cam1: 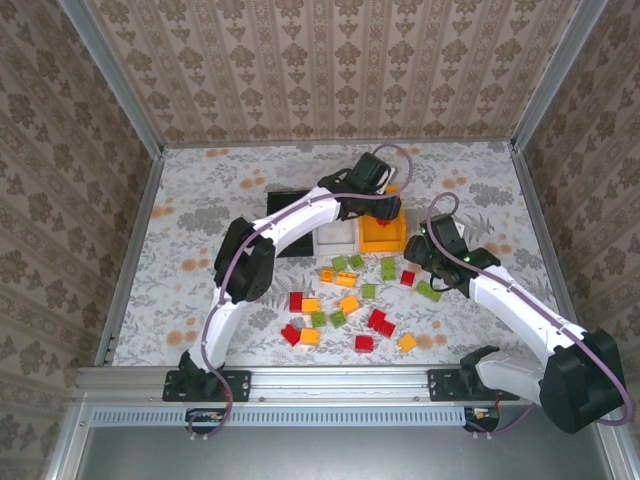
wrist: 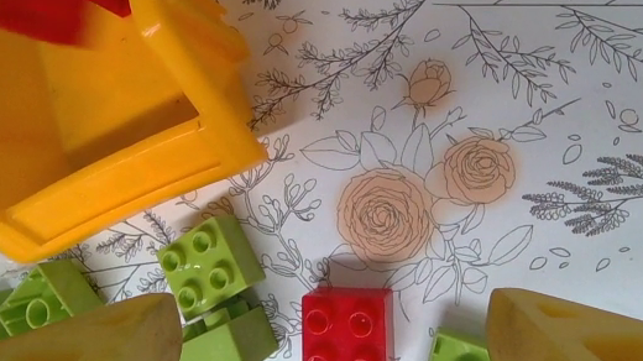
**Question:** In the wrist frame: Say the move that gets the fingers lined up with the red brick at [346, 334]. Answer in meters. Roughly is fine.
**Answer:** right by 0.01, then down by 0.07

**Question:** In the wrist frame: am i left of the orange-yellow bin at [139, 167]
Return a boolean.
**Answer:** false

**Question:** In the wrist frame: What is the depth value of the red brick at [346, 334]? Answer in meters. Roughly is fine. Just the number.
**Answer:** 0.17

